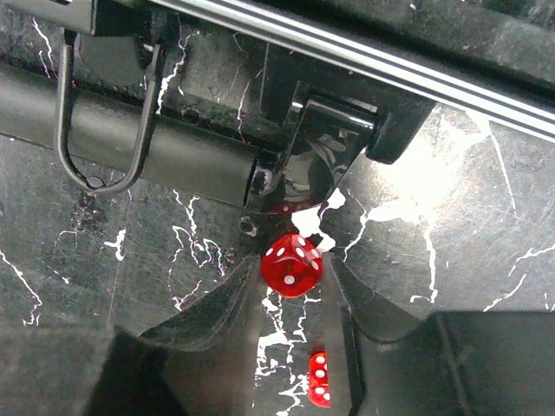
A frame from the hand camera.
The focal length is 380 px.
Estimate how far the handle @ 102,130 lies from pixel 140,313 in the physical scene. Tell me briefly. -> approx 9.8cm
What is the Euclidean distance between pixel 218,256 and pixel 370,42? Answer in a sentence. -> I'd say 11.0cm.
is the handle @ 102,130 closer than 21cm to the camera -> Yes
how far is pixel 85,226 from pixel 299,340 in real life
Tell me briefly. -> About 10.6cm.
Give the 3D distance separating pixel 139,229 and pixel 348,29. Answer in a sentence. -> My estimate is 11.7cm.
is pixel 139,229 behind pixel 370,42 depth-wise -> Yes
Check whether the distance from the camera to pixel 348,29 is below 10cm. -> Yes
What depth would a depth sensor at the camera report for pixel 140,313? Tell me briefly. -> Somewhere near 17.8cm.
